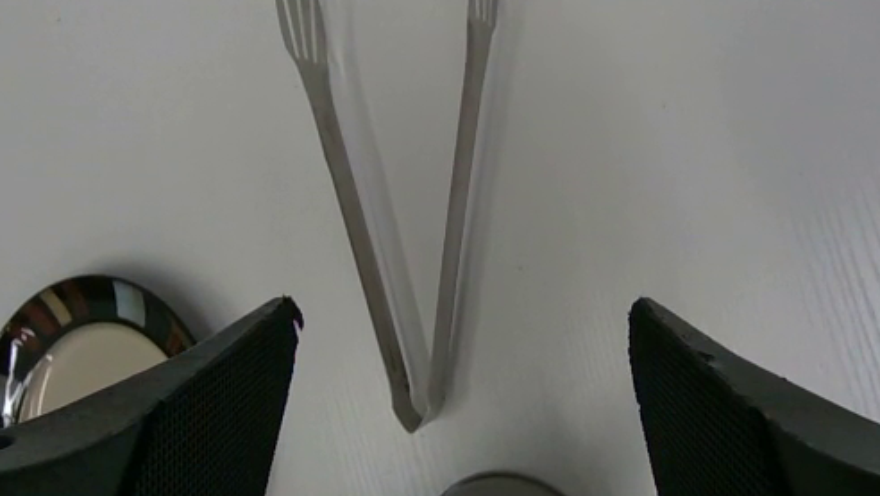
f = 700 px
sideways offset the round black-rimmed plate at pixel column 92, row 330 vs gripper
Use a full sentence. The left/right displacement of the round black-rimmed plate at pixel column 92, row 330 relative to the tool tip is 0.253 meters to the left.
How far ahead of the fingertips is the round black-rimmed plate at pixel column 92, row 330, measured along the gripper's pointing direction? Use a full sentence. Along the gripper's pointing direction, the round black-rimmed plate at pixel column 92, row 330 lies ahead of the fingertips by 0.159 meters.
